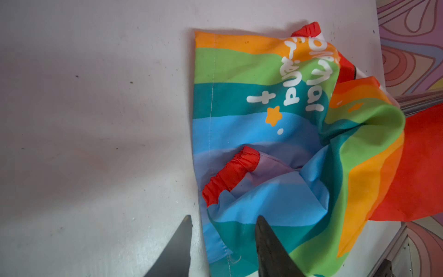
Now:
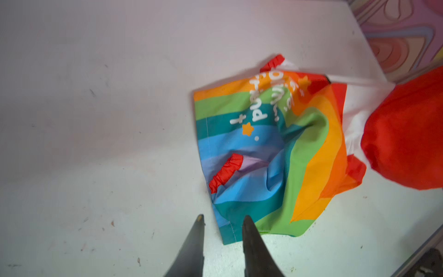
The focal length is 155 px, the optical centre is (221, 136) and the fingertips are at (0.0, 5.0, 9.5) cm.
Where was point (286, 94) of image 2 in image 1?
[335, 74]
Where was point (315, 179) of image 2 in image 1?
[368, 196]
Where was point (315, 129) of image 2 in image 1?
[381, 130]
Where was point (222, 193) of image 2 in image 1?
[232, 206]
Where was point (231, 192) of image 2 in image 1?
[250, 206]
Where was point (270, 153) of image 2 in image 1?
[293, 154]
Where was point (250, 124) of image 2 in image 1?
[279, 108]
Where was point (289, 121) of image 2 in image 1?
[330, 114]
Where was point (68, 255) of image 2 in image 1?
out of view
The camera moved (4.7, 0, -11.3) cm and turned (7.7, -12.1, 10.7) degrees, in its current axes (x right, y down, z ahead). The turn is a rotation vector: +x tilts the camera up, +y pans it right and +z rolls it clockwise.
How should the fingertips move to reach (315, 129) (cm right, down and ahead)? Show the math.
In image 1: (381, 130)
Lens distortion: small
Corrected for the turn = (381, 130) rotated by (-7.7, 12.1, -10.7) degrees = (463, 110)
Parallax in x = 463 − 315 = 148 px
Pixels from centre = 463 − 221 = 242 px
Depth = (focal length × move right − pixels from centre × move ahead) / parallax = (155 × 4.7 − 242 × (-11.3)) / 148 = (728.5 − (-2734.6)) / 148 = 3463.1 / 148 = 23.4 cm
Right of the camera = (x − centre x) × depth / focal length = (315 − 221) × 23.4 / 155 = 14.2 cm
Down from the camera = (y − centre y) × depth / focal length = (129 − 136) × 23.4 / 155 = -1.1 cm
From the fingertips = (right, down, depth) − fingertips = (14.2, -1.1, 23.4) − (0.0, 5.0, 9.5) = (14.2, -6.1, 13.9) cm
Between the fingers? no
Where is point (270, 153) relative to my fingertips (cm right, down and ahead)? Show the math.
In image 1: (293, 154)
Lens distortion: small
Corrected for the turn = (293, 154) rotated by (-7.7, 12.1, -10.7) degrees = (345, 160)
Parallax in x = 345 − 270 = 75 px
Pixels from centre = 345 − 221 = 124 px
Depth = (focal length × move right − pixels from centre × move ahead) / parallax = (155 × 4.7 − 124 × (-11.3)) / 75 = (728.5 − (-1401.2)) / 75 = 2129.7 / 75 = 28.4 cm
Right of the camera ≈ 9.0 cm
Down from the camera ≈ 2.9 cm
From the fingertips = (right, down, depth) − fingertips = (9.0, 2.9, 28.4) − (0.0, 5.0, 9.5) = (9.0, -2.1, 18.9) cm
Between the fingers? no
